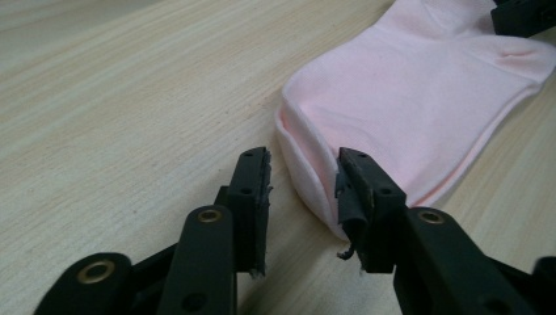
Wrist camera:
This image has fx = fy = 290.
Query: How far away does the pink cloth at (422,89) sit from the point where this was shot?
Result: 0.148 metres
